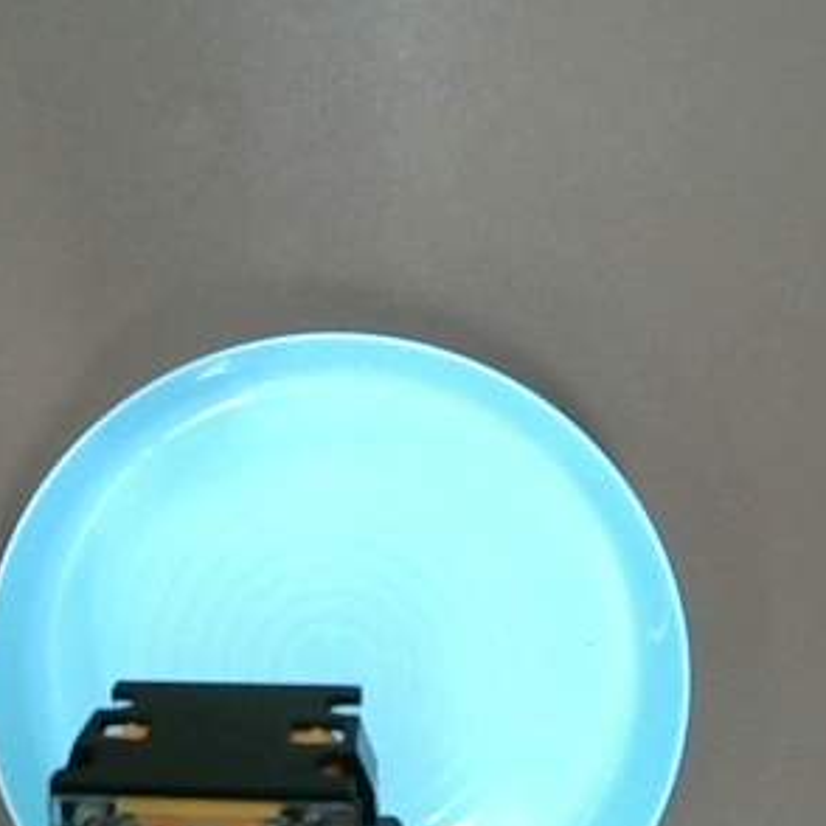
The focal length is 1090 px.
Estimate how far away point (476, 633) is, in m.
0.299
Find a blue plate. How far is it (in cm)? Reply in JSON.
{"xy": [332, 509], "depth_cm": 29.6}
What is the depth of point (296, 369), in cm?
28.6
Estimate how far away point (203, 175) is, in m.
0.291
